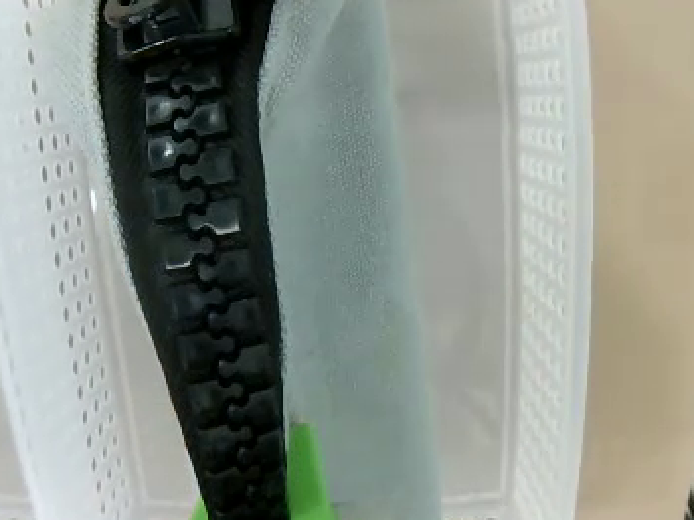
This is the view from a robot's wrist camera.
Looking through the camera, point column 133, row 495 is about 33.8 cm away.
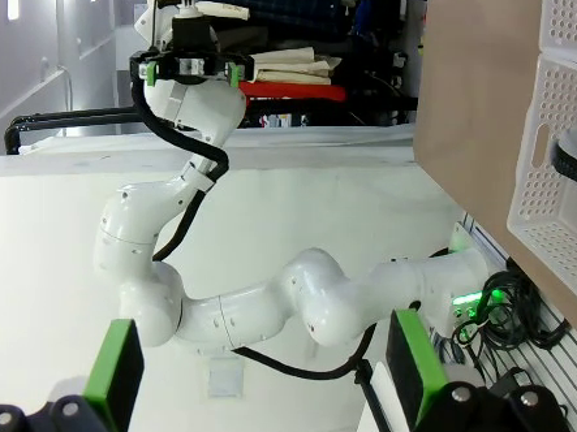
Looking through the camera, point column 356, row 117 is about 255.4 cm away.
